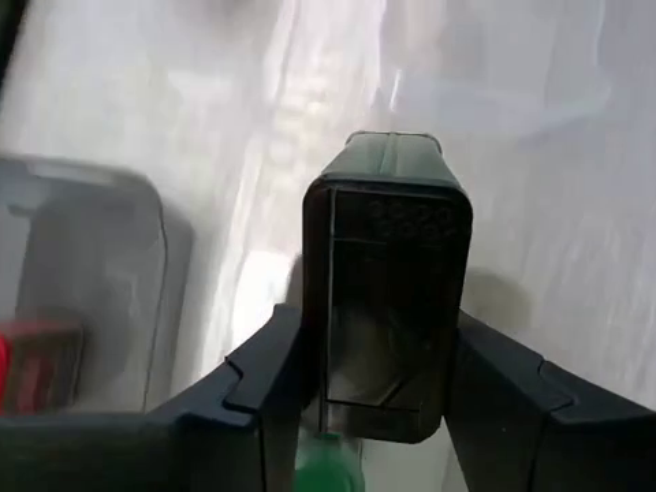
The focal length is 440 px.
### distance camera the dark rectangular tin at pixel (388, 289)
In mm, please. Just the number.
80

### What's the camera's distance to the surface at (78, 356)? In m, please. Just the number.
0.317

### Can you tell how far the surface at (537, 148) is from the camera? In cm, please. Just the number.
33.6

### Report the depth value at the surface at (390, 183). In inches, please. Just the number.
2.9

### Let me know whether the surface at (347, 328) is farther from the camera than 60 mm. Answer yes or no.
yes

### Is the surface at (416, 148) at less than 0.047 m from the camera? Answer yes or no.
no

